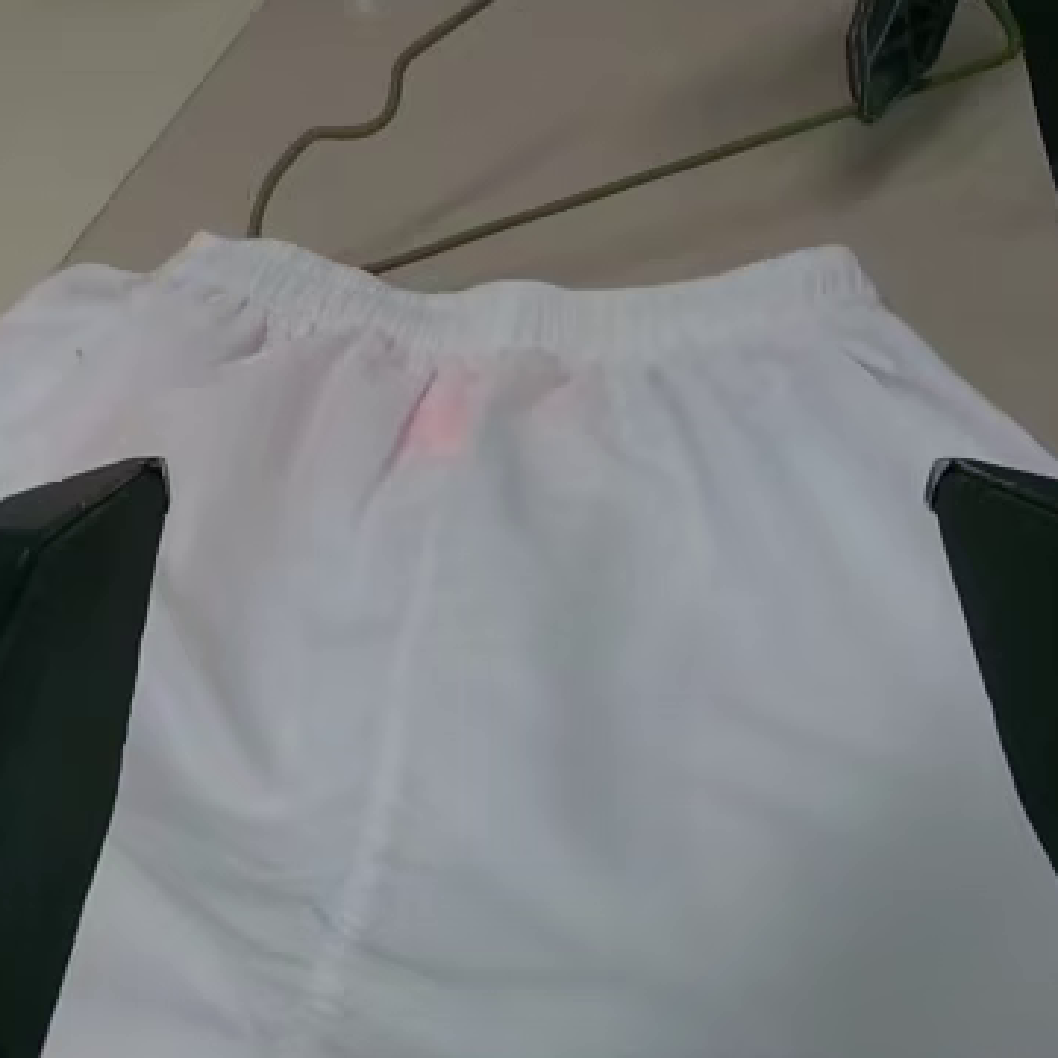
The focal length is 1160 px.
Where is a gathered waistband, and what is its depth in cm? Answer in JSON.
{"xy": [304, 289], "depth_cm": 39.3}
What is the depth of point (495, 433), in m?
0.337
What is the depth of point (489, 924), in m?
0.237
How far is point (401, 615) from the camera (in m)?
0.295
